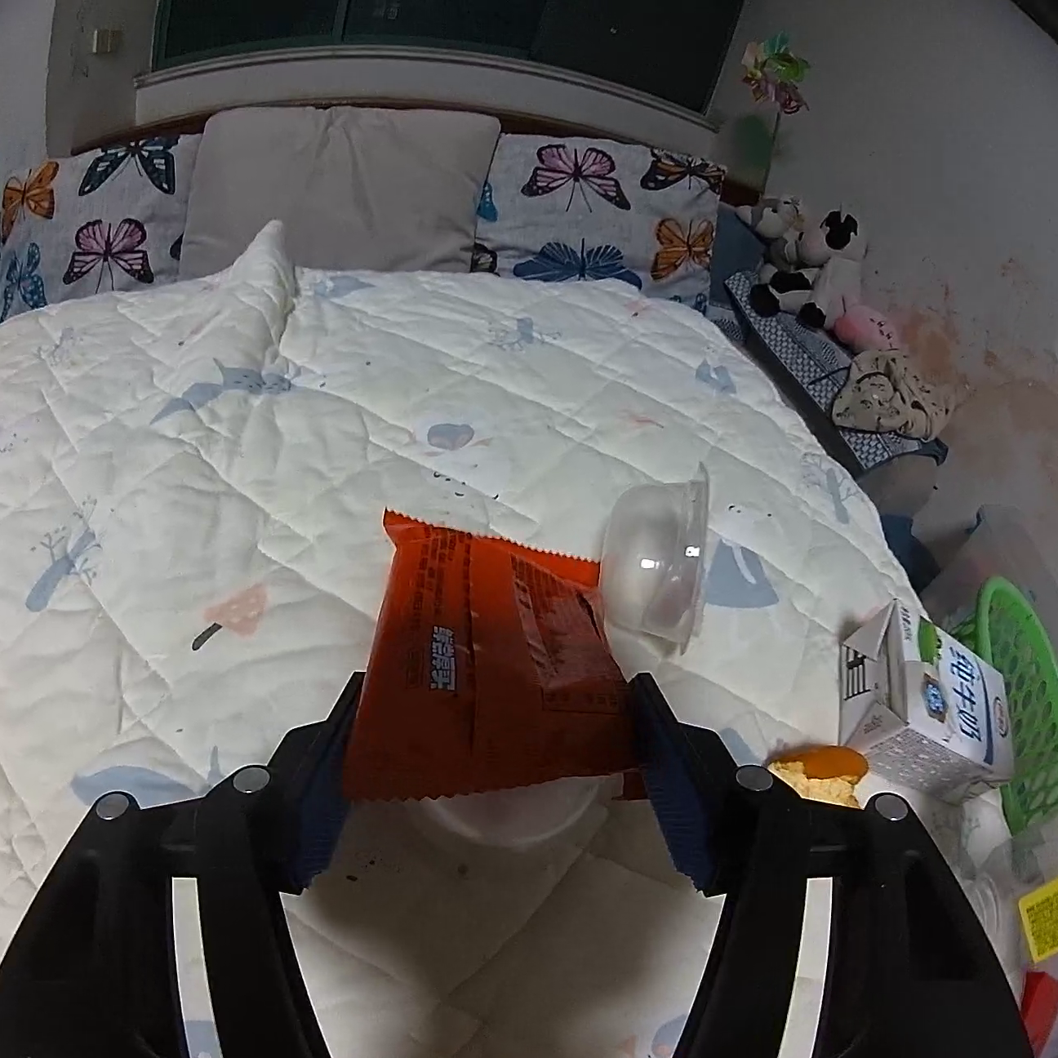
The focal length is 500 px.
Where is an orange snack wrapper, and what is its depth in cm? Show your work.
Position in the image: (492, 683)
Endpoints: (371, 655), (627, 696)
Apparent size = sqrt((627 - 371)**2 + (696 - 655)**2) = 259 px
Physical size ~ 6.0 cm
Distance = focal length * physical size / apparent size = 500 * 6.0 / 259 = 11.6 cm
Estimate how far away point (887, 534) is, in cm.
78.9
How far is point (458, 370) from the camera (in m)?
0.274
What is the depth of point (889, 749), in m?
0.144
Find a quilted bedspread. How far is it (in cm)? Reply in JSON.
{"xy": [121, 550], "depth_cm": 16.3}
